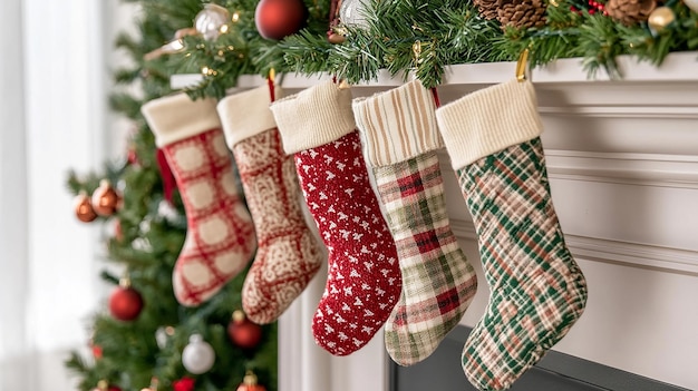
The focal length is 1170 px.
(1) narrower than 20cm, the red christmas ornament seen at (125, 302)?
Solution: Yes.
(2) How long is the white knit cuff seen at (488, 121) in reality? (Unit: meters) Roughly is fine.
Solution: Around 0.15m.
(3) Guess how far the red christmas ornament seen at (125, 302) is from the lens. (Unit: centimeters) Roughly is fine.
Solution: Around 262cm.
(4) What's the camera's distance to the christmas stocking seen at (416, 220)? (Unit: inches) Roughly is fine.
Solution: Around 72in.
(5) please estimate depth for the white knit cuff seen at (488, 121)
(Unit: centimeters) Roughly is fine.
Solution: Around 170cm.
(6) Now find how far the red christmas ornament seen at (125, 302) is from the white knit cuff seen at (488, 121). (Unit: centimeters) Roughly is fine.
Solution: Around 122cm.
